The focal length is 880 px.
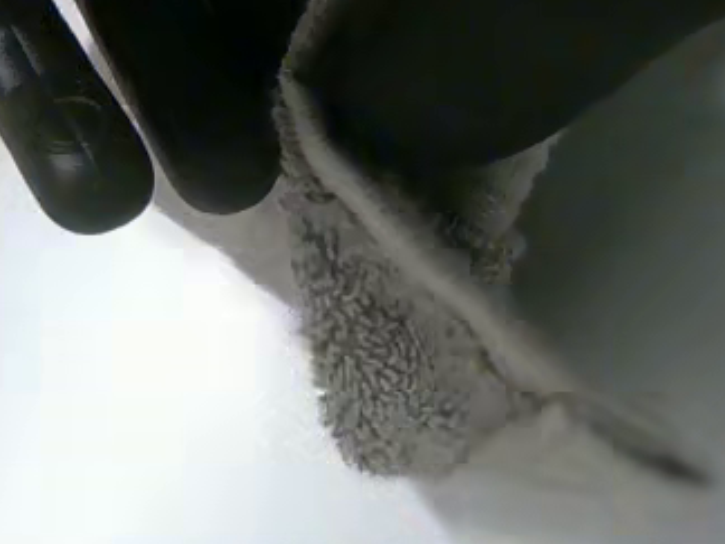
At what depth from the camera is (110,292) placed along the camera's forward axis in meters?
0.41

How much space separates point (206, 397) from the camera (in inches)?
13.25

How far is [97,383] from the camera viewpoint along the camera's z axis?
0.39 meters

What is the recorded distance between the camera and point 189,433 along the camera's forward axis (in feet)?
1.10

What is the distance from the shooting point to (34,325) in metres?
0.45

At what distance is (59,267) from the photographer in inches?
17.88

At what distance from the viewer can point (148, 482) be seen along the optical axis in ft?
1.12

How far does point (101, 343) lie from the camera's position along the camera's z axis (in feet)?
1.32

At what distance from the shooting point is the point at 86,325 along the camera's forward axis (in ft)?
1.37
